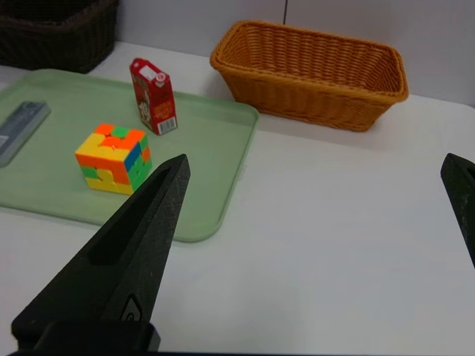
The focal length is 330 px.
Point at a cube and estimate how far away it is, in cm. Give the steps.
Position in the image: (114, 158)
Endpoints: (75, 152), (151, 165)
Apparent size = sqrt((151 - 75)^2 + (165 - 152)^2) = 77 px
True size ≈ 8.3 cm
Depth = focal length * true size / apparent size = 330 * 8.3 / 77 = 35.6 cm
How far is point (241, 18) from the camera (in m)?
0.605
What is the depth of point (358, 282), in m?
0.345
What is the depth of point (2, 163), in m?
0.391
